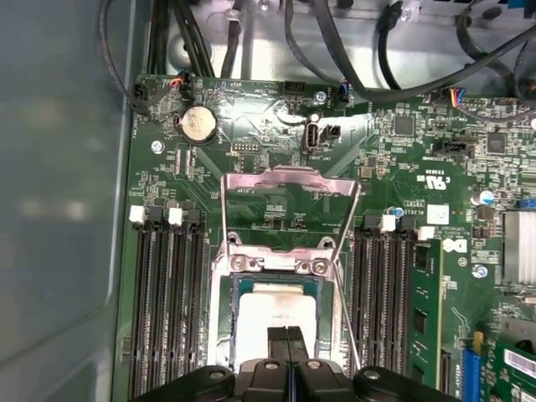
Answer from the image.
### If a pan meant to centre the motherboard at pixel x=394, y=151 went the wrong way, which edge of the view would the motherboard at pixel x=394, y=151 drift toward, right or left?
right

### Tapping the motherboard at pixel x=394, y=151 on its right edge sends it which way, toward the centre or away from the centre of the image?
toward the centre

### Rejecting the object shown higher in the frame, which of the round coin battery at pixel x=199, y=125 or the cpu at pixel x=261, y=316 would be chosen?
the cpu

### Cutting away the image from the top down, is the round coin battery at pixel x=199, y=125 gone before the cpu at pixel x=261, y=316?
yes

